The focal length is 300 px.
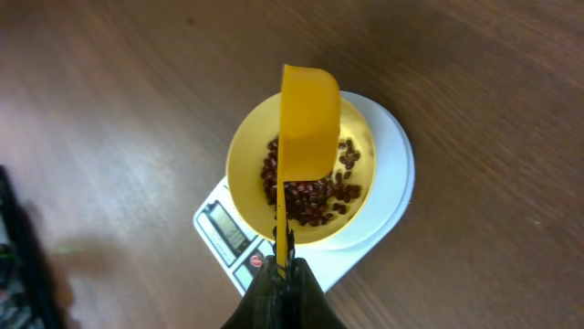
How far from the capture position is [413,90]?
0.284 m

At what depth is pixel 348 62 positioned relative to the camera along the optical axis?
0.316 meters

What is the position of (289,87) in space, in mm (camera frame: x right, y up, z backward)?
(0, 36, -138)

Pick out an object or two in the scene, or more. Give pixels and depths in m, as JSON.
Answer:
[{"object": "yellow scoop", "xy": [308, 115], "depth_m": 0.135}, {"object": "pale-yellow bowl", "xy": [243, 174], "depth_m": 0.249}]

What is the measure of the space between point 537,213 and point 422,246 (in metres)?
0.090

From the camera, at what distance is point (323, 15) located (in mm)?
339

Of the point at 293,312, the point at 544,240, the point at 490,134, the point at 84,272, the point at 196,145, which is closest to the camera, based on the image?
the point at 293,312

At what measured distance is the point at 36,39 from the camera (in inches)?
22.30

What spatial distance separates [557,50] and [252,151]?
0.272 meters

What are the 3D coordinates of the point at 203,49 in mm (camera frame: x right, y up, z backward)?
(-115, 153, -397)

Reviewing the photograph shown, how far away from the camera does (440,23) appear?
28.8 cm

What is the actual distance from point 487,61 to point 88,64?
567 mm

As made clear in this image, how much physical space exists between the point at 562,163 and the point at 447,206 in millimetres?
90

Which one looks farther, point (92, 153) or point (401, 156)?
point (92, 153)

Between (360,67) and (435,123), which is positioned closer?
(435,123)

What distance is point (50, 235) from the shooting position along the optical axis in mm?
443

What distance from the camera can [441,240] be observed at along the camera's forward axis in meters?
0.251

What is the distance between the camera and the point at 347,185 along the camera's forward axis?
0.246 m
